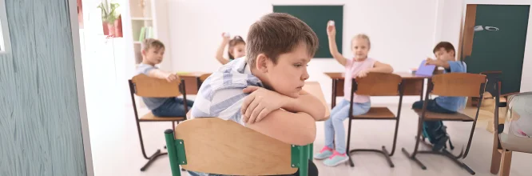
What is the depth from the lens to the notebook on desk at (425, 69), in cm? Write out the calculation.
Edge pixels: (425, 60), (417, 75)
Physical size across the view ≈ 10.9 cm
Apparent size = √((425 − 417)² + (75 − 60)²) = 17 px
Focal length ≈ 310 px
Depth = focal length × physical size / apparent size = 310 × 10.9 / 17 = 198.8 cm
